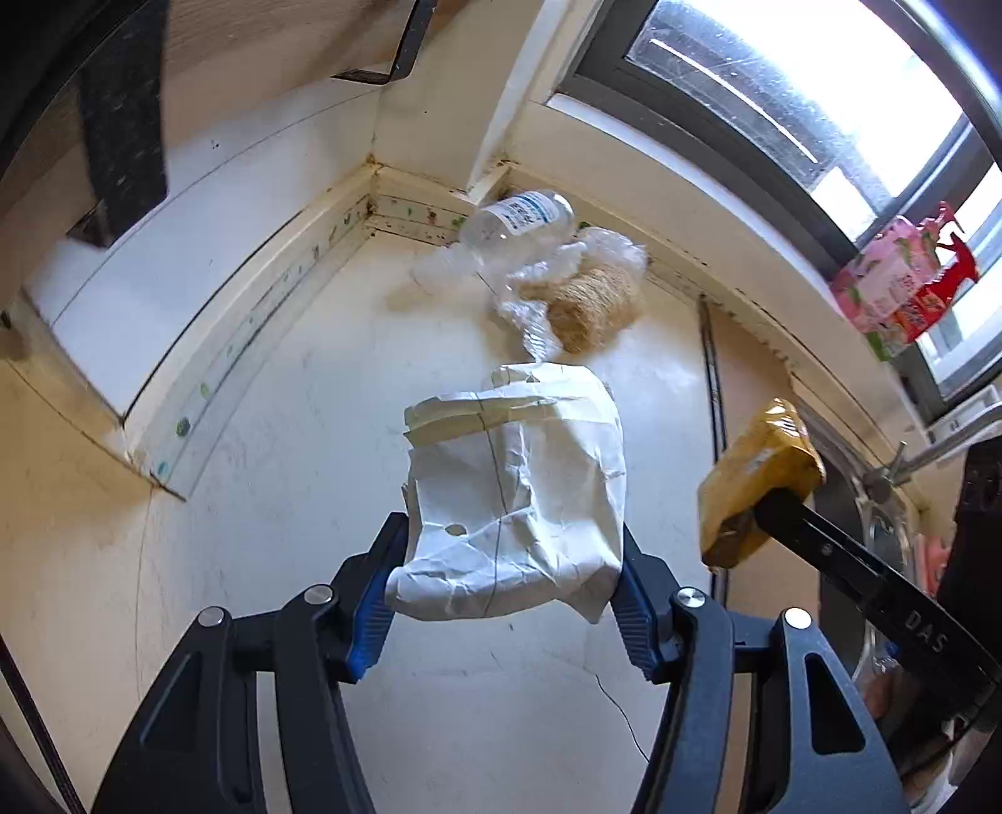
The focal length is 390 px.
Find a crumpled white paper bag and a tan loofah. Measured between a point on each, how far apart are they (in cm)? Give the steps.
Crumpled white paper bag: pixel (520, 495), depth ≈ 8.8 cm
Tan loofah: pixel (592, 304), depth ≈ 23.0 cm
Difference in the image plane ≈ 10.6 cm
Depth difference = 23.0 - 8.8 = 14.2 cm
Total distance = √(difference in the image plane² + depth difference²) = √(10.6² + 14.2²) = 17.7 cm
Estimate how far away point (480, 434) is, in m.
0.09
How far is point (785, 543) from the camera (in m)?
0.12
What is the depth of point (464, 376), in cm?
21.9
